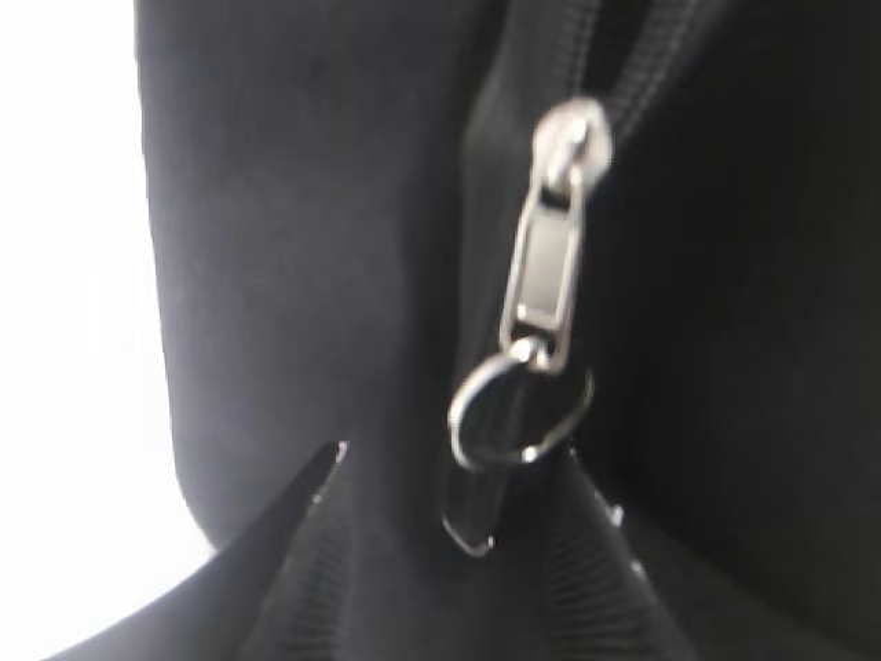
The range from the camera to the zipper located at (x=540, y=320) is 89 mm.
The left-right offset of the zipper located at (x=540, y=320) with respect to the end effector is 11 mm to the right.
